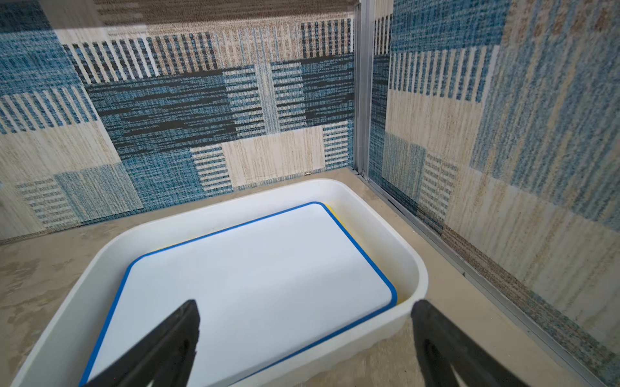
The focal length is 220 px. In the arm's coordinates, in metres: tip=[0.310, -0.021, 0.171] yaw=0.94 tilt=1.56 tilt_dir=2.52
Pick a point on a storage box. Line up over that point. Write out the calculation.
Storage box: at (386, 227)
Where the gripper would land: below the picture
Gap right in the picture: about 0.088 m
Gap up in the picture: about 0.162 m
Picture right, in the arm's axes = (cos(yaw), sin(yaw)) = (cos(0.94), sin(0.94)) = (0.590, 0.808)
Picture up, in the arm's axes = (-sin(yaw), cos(yaw)) = (-0.808, 0.590)
Move = gap right * picture right + gap up * picture up = 0.088 * (0.590, 0.808) + 0.162 * (-0.808, 0.590) = (-0.079, 0.167) m
New position = tip + move = (0.310, -0.021) + (-0.079, 0.167) = (0.231, 0.146) m
Distance to move = sqrt((-0.079)^2 + 0.167^2) = 0.185 m
Lined up already (within 0.02 m)? 0.185 >= 0.02, so no
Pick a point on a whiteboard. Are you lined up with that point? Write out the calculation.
Whiteboard: at (254, 268)
Where the gripper would land: below the picture
Gap right in the picture: about -0.088 m
Gap up in the picture: about 0.158 m
Picture right, in the arm's axes = (cos(yaw), sin(yaw)) = (cos(0.94), sin(0.94)) = (0.590, 0.808)
Picture up, in the arm's axes = (-sin(yaw), cos(yaw)) = (-0.808, 0.590)
Move = gap right * picture right + gap up * picture up = -0.088 * (0.590, 0.808) + 0.158 * (-0.808, 0.590) = (-0.180, 0.022) m
New position = tip + move = (0.310, -0.021) + (-0.180, 0.022) = (0.130, 0.001) m
Distance to move = sqrt((-0.180)^2 + 0.022^2) = 0.181 m
Lined up (within 0.02 m)? 0.181 >= 0.02, so no
